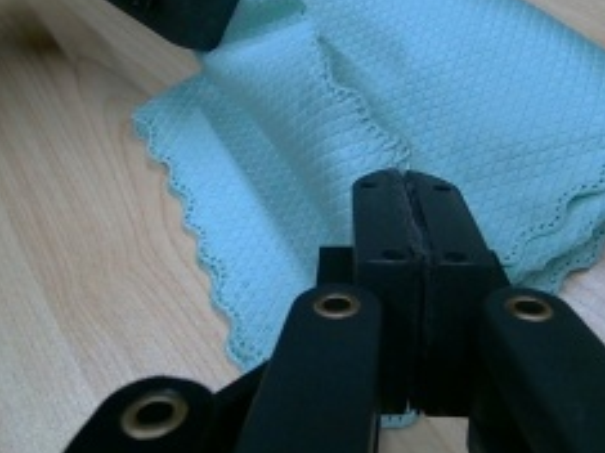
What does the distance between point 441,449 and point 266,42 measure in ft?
0.374

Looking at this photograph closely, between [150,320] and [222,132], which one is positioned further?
[222,132]

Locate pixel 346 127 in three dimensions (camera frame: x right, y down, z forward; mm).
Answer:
(10, -22, 125)

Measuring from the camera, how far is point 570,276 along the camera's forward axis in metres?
0.116

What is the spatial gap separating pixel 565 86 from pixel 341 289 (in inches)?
3.87

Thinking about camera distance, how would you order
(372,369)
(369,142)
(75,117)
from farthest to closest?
(75,117), (369,142), (372,369)

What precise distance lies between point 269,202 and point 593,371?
106 mm

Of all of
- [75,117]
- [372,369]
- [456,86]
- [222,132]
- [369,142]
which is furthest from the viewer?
[75,117]

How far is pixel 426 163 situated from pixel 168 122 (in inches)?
3.39

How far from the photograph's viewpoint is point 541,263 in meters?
0.109

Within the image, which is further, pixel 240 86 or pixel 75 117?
pixel 75 117

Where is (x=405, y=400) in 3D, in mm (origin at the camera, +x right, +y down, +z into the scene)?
(15, 25, 80)

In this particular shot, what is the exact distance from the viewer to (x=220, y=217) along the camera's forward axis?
158mm

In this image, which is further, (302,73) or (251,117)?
(251,117)

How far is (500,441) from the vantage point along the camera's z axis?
6.8 centimetres

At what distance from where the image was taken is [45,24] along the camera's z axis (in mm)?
233

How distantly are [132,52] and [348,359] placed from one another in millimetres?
181

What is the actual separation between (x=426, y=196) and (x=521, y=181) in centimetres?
3.7

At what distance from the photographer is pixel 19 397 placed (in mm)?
145

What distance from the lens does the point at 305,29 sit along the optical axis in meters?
0.157

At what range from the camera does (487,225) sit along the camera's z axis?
0.118m

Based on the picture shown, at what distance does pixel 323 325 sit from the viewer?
0.222 ft

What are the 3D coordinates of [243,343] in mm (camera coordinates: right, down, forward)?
(-12, 25, 125)
